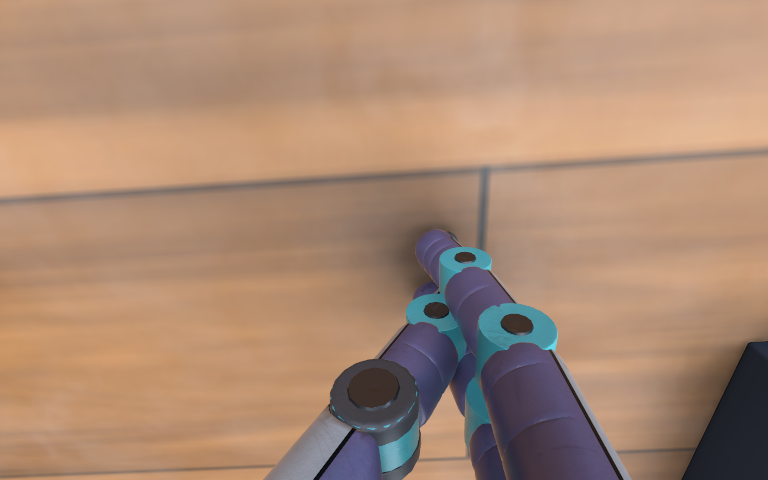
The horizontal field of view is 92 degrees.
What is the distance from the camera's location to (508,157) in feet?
0.367

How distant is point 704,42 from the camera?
9.8 cm

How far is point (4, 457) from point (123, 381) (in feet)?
0.289

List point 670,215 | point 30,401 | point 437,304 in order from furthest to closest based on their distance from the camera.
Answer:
1. point 30,401
2. point 670,215
3. point 437,304

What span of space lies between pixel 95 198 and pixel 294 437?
126mm

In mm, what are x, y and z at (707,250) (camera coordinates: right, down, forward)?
(109, 4, 126)

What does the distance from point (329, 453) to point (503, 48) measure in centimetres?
10.1

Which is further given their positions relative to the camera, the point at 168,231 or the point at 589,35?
the point at 168,231

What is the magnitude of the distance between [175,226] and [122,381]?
0.081m

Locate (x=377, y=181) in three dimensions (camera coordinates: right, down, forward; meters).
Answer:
(-0.002, -0.018, 0.115)

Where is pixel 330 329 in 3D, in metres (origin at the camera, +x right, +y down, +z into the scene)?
(-0.020, 0.034, 0.142)

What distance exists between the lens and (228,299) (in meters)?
0.136

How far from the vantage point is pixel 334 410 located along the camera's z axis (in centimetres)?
6.9

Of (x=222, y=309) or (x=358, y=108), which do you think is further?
(x=222, y=309)

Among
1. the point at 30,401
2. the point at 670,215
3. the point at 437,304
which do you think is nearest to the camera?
the point at 437,304

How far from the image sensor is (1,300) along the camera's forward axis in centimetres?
13.6

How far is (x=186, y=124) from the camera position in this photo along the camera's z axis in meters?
0.108

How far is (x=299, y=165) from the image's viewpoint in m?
0.113

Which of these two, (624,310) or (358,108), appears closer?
(358,108)

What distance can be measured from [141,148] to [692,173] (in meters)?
0.166

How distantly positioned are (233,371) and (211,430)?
0.040 meters

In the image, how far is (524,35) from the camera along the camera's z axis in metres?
0.097

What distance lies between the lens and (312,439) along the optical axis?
0.063 metres
